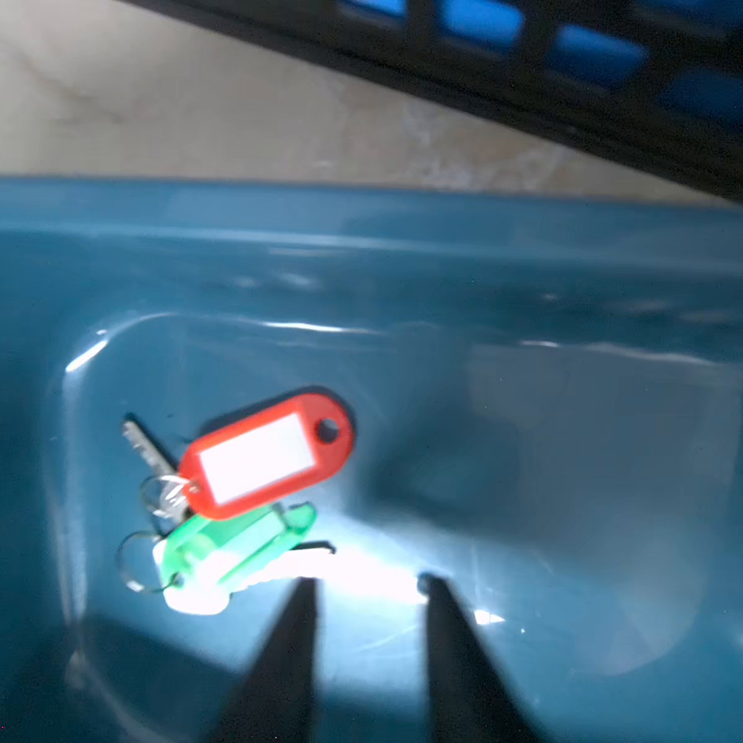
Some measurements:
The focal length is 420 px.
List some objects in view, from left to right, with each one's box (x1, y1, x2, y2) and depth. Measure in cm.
1. metal key: [121, 419, 188, 523], 12.1 cm
2. green key tag: [153, 504, 316, 615], 12.0 cm
3. red key tag: [178, 393, 354, 520], 11.3 cm

